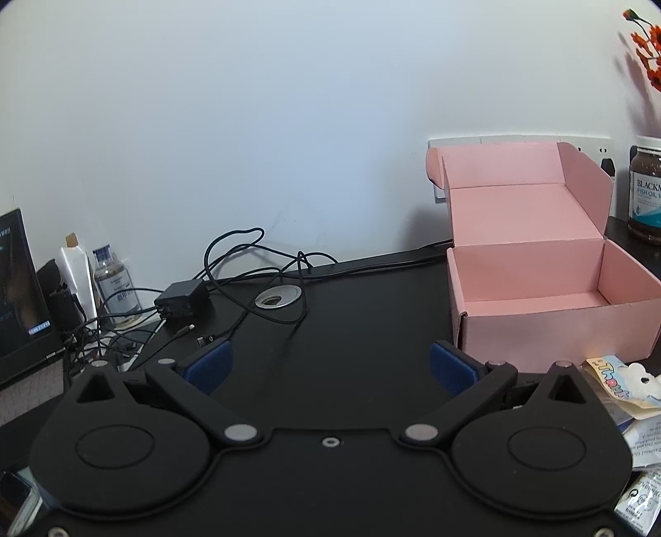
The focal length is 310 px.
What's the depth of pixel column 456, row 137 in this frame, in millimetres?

402 mm

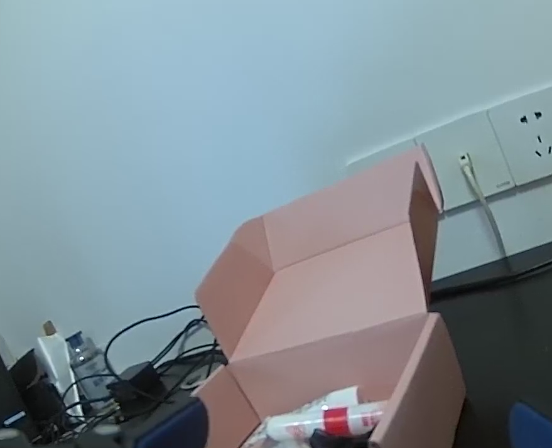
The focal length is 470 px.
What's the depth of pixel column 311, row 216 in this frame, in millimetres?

404 mm

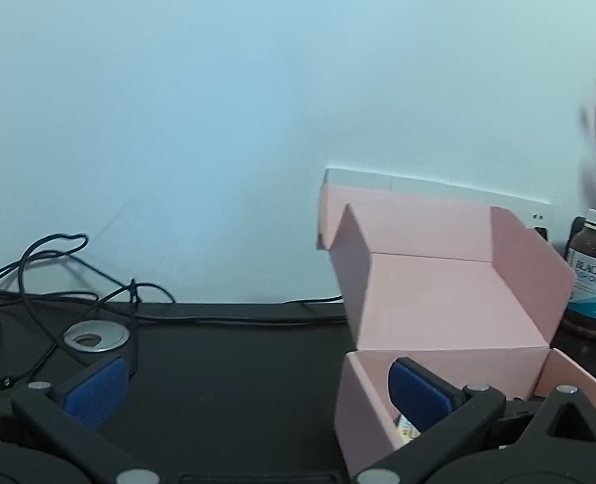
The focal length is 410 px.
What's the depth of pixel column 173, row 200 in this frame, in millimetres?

421 mm

